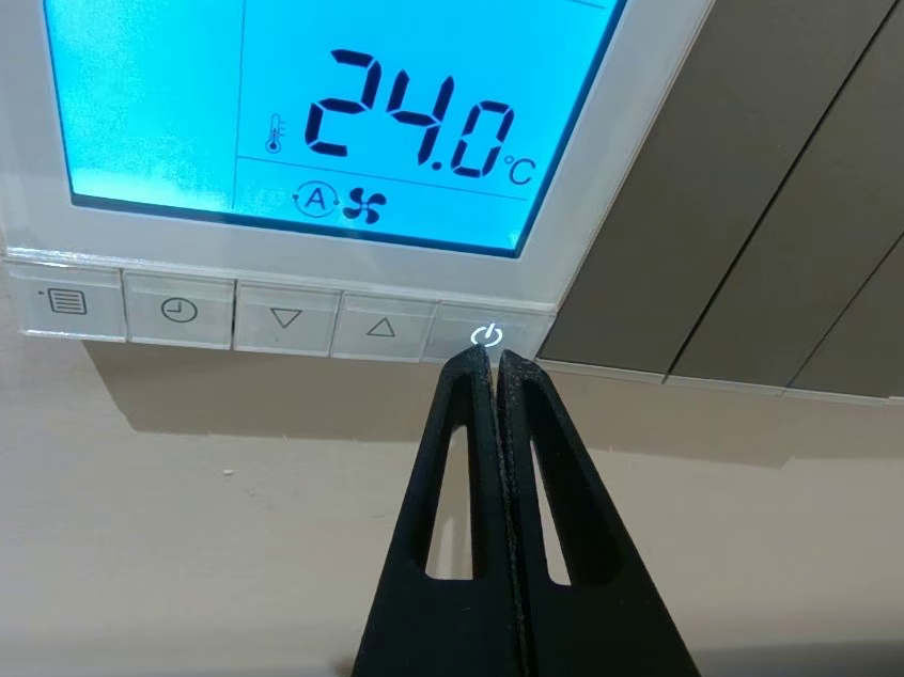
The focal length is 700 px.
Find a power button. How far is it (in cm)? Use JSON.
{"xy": [487, 333], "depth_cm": 12.2}
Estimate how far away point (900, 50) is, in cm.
9.7
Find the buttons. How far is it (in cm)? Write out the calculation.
Pixel: (284, 320)
Edges: (236, 316), (334, 324)
Span in the image = √((334 − 236)² + (324 − 316)²) = 98 px
Real span ≈ 1.6 cm
Distance from the camera = focal length × real span ÷ span in the image = 700 × 1.6 ÷ 98 = 11.4 cm
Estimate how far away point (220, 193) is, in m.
0.10
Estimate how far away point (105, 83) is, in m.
0.08
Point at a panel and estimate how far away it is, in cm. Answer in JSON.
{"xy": [285, 253], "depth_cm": 10.5}
